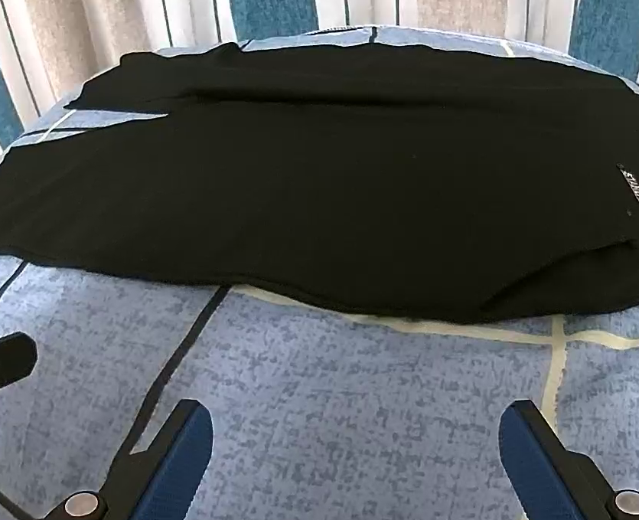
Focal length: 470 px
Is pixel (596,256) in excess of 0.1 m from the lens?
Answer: Yes.
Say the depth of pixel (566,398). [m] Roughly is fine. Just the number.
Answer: 0.18
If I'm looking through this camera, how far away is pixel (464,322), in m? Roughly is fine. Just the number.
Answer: 0.22
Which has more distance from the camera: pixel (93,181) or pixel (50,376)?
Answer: pixel (93,181)
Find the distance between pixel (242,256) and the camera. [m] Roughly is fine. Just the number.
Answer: 0.26
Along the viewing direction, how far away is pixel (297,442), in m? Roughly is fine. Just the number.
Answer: 0.18
